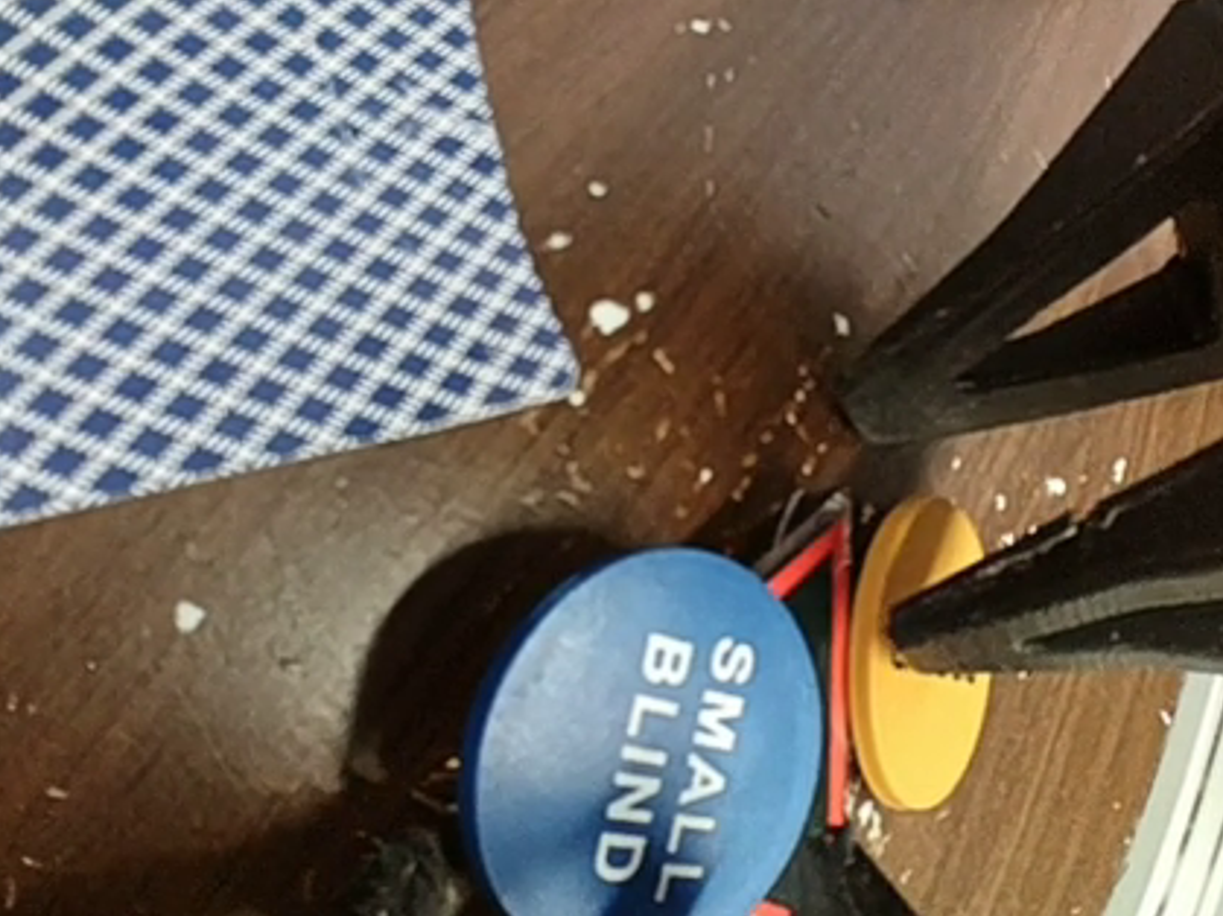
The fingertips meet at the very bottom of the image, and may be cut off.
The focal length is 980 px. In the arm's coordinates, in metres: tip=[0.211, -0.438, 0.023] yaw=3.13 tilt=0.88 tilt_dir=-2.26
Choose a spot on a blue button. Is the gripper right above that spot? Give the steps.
Blue button: at (643, 745)
Spot straight below the gripper: (615, 879)
Gap right in the picture ≈ 0.003 m
Gap up in the picture ≈ 0.014 m
Picture right, in the arm's axes = (cos(yaw), sin(yaw)) = (cos(3.13), sin(3.13)) = (-1.000, 0.012)
Picture up, in the arm's axes = (-sin(yaw), cos(yaw)) = (-0.012, -1.000)
Move = gap right × picture right + gap up × picture up = 0.003 × (-1.000, 0.012) + 0.014 × (-0.012, -1.000) = (-0.003, -0.014) m
New position = tip + move = (0.211, -0.438) + (-0.003, -0.014) = (0.208, -0.452) m
Length of the move = √((-0.003)² + (-0.014)²) = 0.014 m
Lined up (within 0.02 m)? 0.014 < 0.02, so yes
